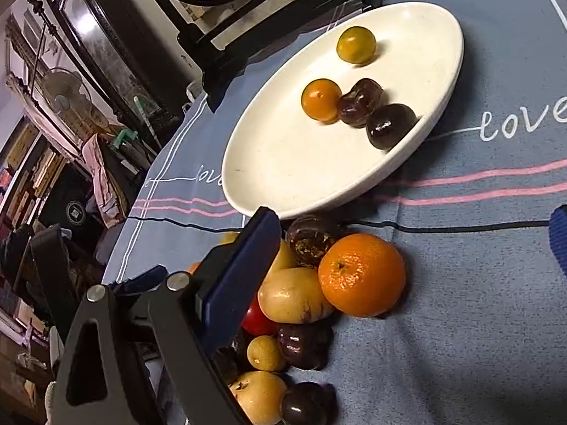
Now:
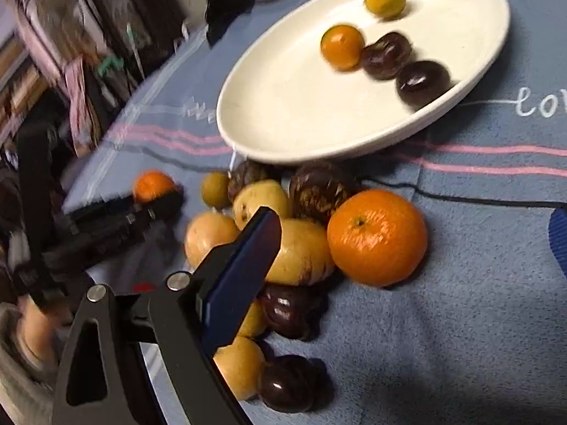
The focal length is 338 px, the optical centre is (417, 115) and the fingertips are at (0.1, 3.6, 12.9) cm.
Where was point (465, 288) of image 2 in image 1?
[443, 310]
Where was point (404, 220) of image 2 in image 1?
[378, 258]
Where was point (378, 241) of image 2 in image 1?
[357, 278]
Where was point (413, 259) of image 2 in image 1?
[391, 290]
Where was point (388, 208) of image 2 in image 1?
[364, 248]
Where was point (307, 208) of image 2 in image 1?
[303, 256]
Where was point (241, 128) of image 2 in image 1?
[243, 192]
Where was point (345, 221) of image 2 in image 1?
[329, 265]
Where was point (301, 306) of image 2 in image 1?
[309, 340]
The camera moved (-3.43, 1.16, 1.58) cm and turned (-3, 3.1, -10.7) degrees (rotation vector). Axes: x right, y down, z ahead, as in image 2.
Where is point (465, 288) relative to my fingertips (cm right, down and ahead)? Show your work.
Same point in image 1: (443, 310)
Lens distortion: too large to triangulate
Depth by eye ~ 13.6 cm
Right of the camera ~ 2.1 cm
Down from the camera ~ 7.7 cm
Offset = (right, down, depth) - fingertips = (2.1, 7.7, 13.6) - (0.1, 3.6, 12.9) = (2.0, 4.1, 0.7) cm
Between the fingers? no
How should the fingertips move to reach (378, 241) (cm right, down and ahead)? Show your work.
Same point in image 1: (357, 278)
Lens distortion: too large to triangulate
Depth by eye ~ 13.1 cm
Right of the camera ~ -1.6 cm
Down from the camera ~ 5.2 cm
Offset = (right, down, depth) - fingertips = (-1.6, 5.2, 13.1) - (0.1, 3.6, 12.9) = (-1.7, 1.6, 0.2) cm
Between the fingers? maybe
